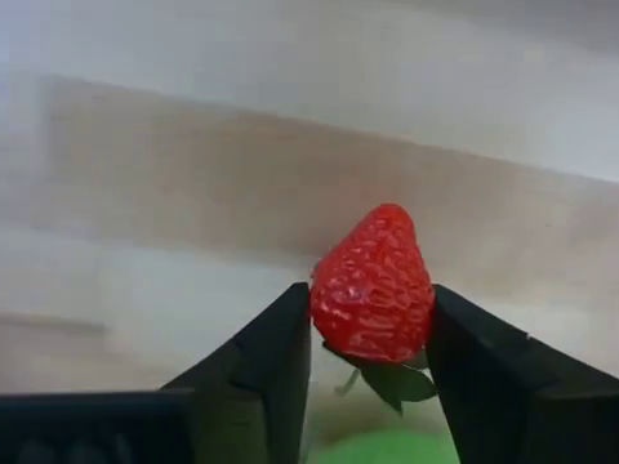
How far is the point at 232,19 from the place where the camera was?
0.100 meters

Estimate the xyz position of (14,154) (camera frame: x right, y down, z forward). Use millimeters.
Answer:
(-77, -21, 115)

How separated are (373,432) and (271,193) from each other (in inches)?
3.86

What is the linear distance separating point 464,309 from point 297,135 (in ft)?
0.197

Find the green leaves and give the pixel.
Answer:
(393, 382)

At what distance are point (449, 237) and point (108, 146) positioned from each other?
97 millimetres

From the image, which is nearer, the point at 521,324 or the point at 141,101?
the point at 141,101

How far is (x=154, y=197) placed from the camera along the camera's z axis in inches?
4.69

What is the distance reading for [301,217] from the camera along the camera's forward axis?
12.0 cm

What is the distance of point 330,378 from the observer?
0.475ft

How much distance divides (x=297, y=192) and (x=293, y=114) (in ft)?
0.070

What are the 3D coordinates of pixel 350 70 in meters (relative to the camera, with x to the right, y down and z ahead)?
(0.010, -0.040, 0.104)

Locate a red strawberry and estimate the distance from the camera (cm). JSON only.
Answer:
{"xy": [373, 300], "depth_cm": 9.1}

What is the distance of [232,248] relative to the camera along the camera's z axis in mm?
125

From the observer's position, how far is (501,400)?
0.066 m

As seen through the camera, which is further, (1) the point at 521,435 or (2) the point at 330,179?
(2) the point at 330,179

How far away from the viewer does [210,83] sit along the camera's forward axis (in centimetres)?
10.6

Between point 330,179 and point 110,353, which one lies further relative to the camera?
point 110,353

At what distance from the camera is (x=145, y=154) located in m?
0.114
